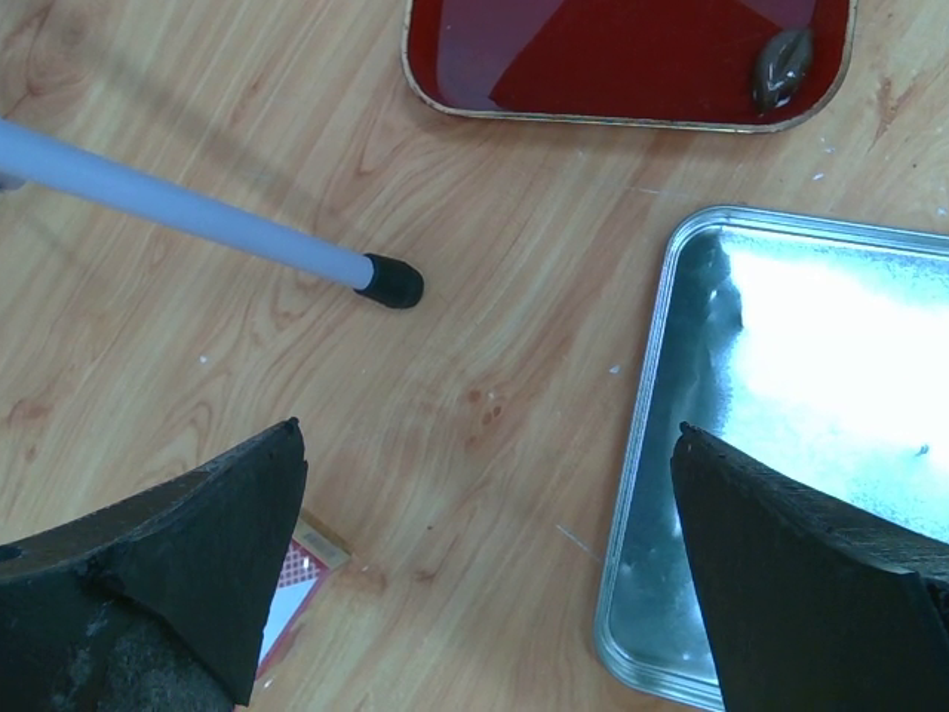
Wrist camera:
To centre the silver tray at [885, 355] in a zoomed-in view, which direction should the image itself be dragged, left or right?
left
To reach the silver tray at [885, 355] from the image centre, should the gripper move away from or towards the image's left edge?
away from
